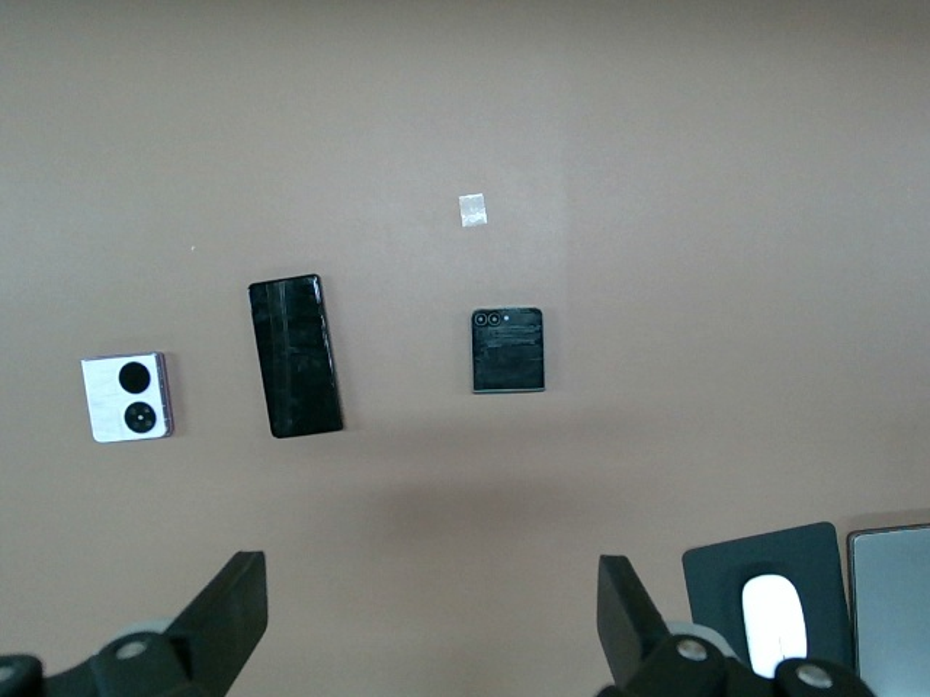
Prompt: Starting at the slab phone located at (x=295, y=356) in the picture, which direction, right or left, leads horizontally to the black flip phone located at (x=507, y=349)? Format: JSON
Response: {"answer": "right"}

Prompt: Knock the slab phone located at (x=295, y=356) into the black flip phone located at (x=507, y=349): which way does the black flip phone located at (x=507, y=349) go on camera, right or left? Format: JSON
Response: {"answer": "right"}

